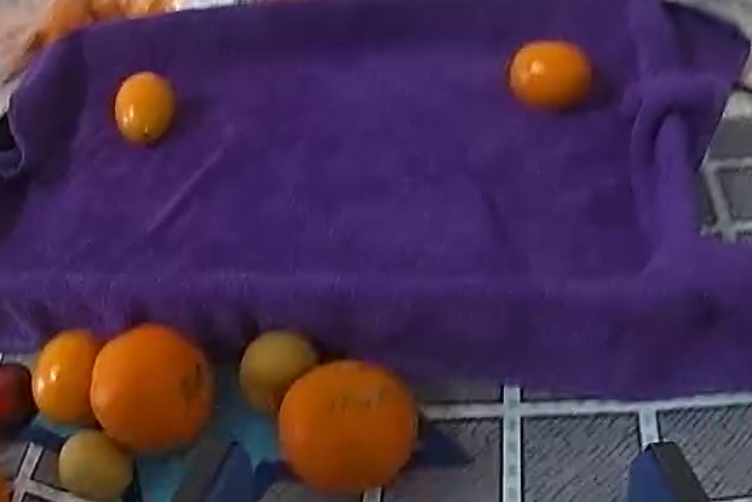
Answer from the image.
Viewing this photo on a small screen that starts at the top and scrolls down, which of the round orange at (346, 425) or the smaller orange at (547, 69) comes into view last?
(A) the smaller orange
(B) the round orange
(B)
Suppose the smaller orange at (547, 69) slid a tiny bit right within the picture. Would its on-screen distance from the round orange at (346, 425) grow?
(A) no
(B) yes
(B)
If this image had been mistakenly mirrored left-to-right, on which side of the round orange at (346, 425) would the smaller orange at (547, 69) appear, left or right?
(A) left
(B) right
(A)
If the two were slid sideways, each keeping its distance from the camera, until they overlapped in the picture, which of the round orange at (346, 425) or the smaller orange at (547, 69) would be on top?
(A) the smaller orange
(B) the round orange
(B)
